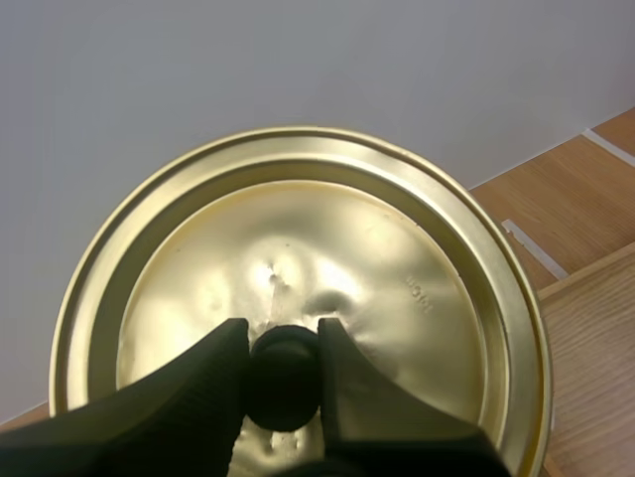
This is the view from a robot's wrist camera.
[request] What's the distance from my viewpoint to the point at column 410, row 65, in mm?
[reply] 308 millimetres
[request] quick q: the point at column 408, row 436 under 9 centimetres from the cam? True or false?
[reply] true
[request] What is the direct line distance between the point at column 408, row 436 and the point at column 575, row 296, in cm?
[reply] 36.6 centimetres
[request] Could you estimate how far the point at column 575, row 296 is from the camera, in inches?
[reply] 13.7 inches
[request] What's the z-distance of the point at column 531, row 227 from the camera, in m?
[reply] 0.413 metres
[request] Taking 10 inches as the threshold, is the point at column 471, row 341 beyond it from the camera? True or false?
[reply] false
